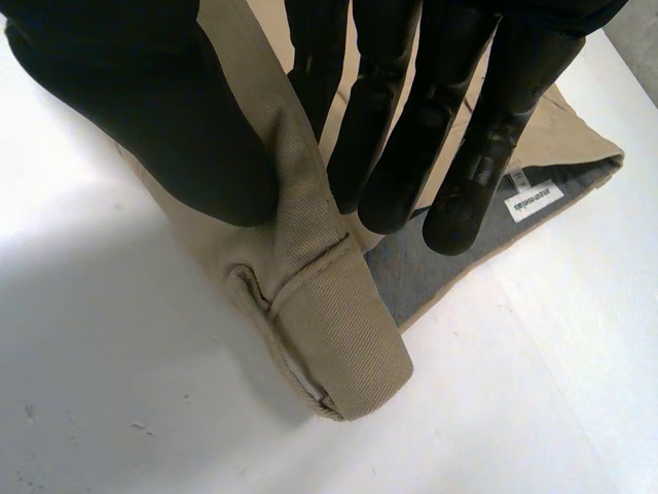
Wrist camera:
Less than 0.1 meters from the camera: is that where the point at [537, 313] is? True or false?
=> false
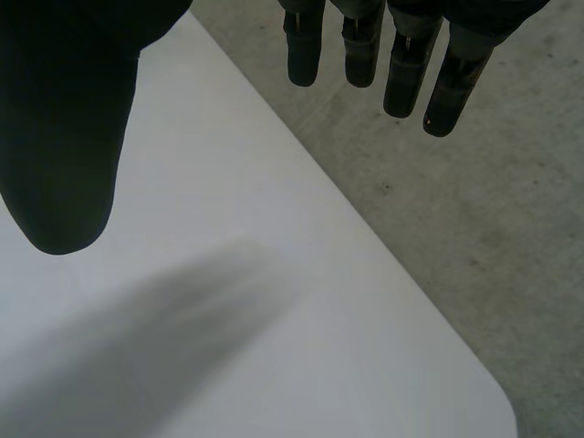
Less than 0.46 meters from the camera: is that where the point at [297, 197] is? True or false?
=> false
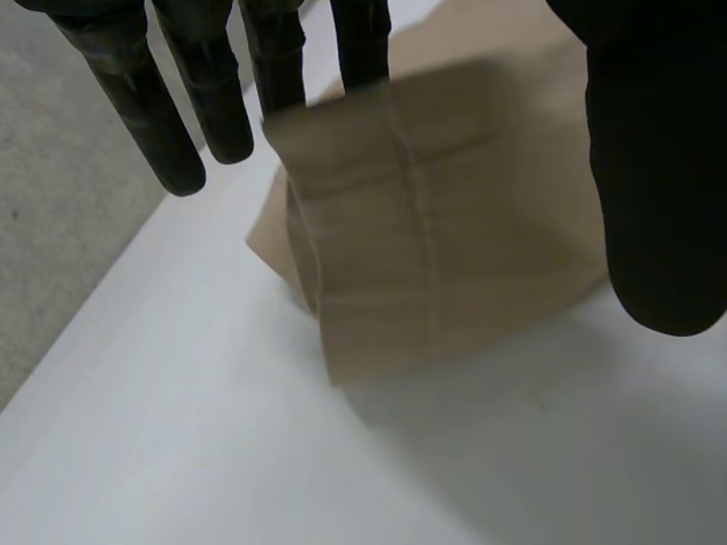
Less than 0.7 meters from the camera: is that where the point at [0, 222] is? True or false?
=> true
